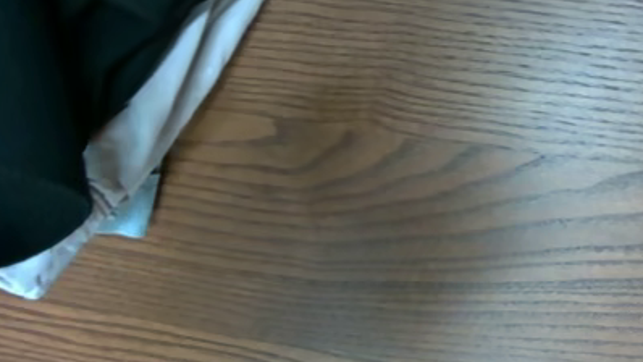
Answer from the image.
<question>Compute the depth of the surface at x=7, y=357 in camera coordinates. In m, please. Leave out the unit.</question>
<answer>0.337</answer>
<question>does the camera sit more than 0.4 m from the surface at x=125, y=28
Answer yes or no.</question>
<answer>No.</answer>
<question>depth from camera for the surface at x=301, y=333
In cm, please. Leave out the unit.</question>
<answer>28.6</answer>
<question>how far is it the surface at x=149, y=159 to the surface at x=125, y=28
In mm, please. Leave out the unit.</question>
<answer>59</answer>
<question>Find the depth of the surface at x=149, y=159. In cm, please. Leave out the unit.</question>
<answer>22.2</answer>
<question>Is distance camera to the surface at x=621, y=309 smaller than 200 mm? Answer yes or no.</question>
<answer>No.</answer>
